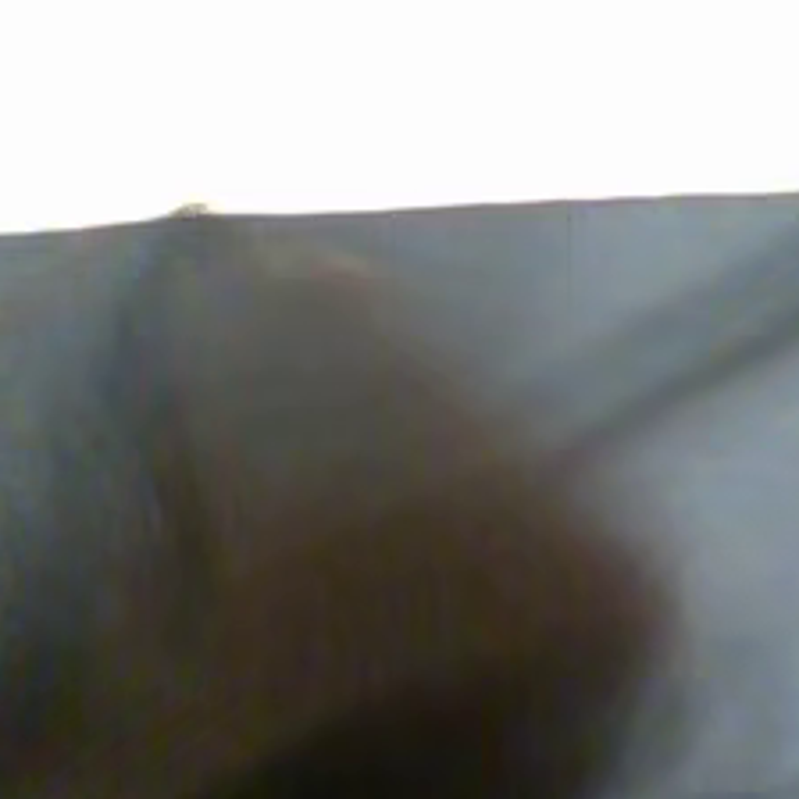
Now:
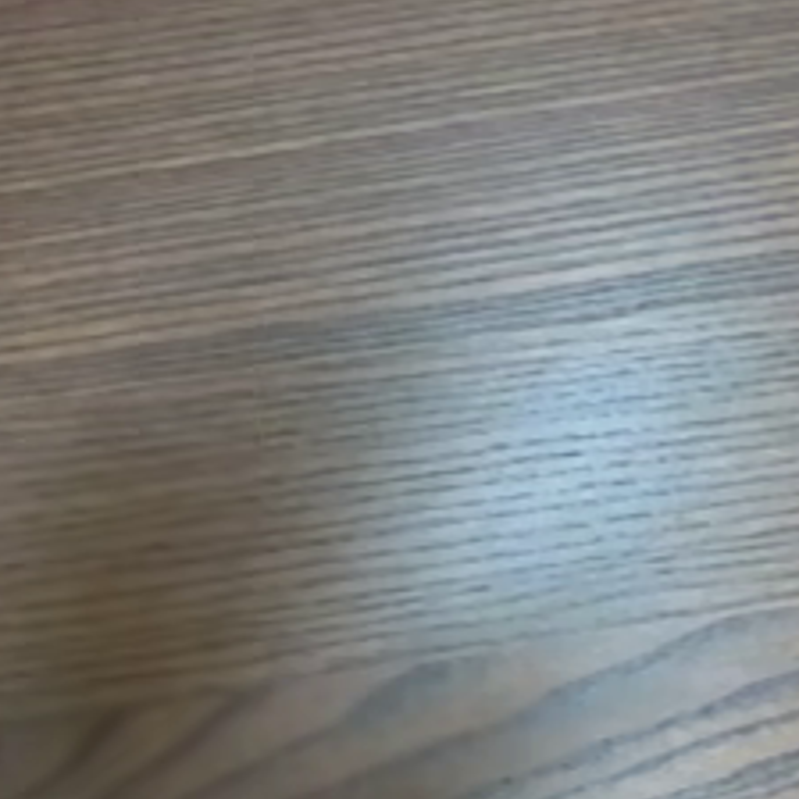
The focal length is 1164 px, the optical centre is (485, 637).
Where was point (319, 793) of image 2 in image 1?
out of view
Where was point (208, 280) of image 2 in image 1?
out of view
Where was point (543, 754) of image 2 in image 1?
out of view
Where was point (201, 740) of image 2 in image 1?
out of view
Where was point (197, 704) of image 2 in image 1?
out of view
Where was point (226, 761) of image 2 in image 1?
out of view
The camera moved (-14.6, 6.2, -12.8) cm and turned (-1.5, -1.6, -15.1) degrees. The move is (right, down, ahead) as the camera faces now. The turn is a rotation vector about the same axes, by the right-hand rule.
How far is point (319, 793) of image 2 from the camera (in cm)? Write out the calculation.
In image 1: out of view, so can't triangulate
Depth ≈ 30.6 cm
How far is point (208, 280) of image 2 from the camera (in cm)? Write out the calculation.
In image 1: out of view, so can't triangulate
Depth ≈ 29.3 cm
